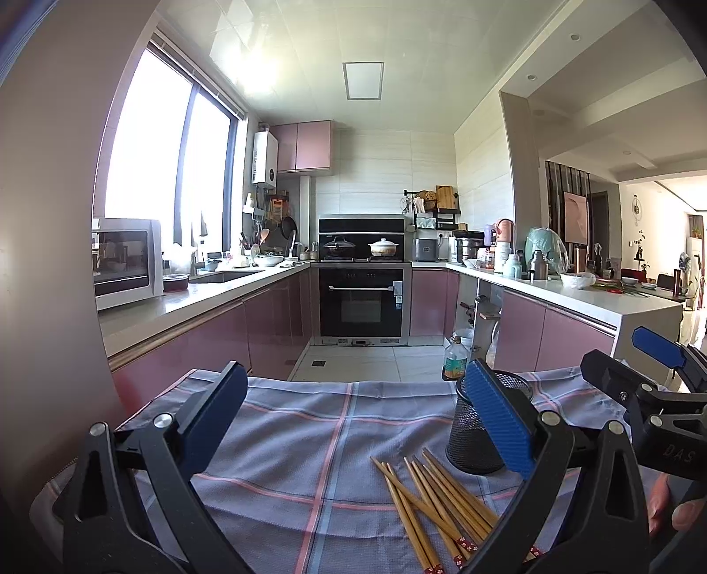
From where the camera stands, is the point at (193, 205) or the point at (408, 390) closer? Pretty sure it's the point at (408, 390).
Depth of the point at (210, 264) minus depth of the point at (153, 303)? 92 centimeters more distance.
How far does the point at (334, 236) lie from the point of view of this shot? Its depth is about 275 centimeters.
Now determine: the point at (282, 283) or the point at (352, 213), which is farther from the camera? That's the point at (352, 213).
